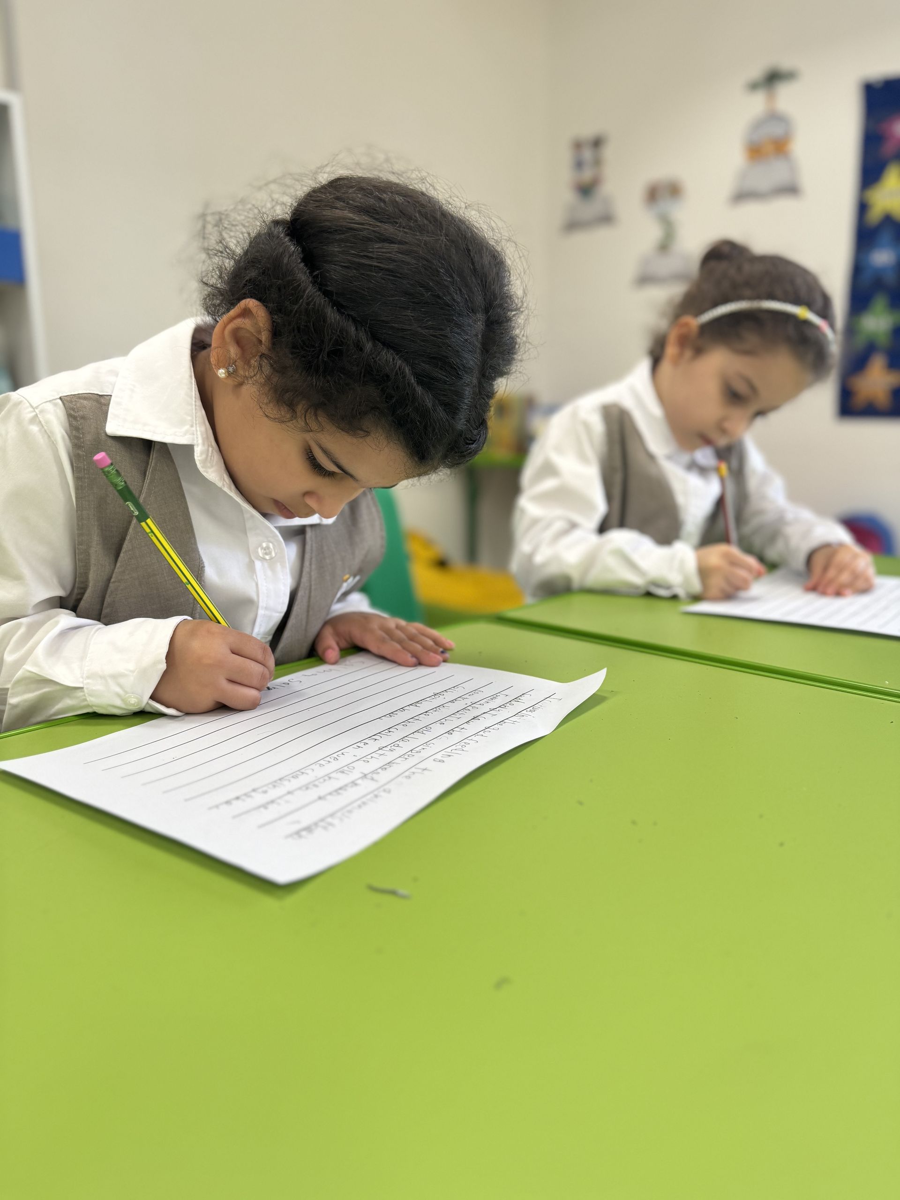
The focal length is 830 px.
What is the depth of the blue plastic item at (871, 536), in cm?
226.2
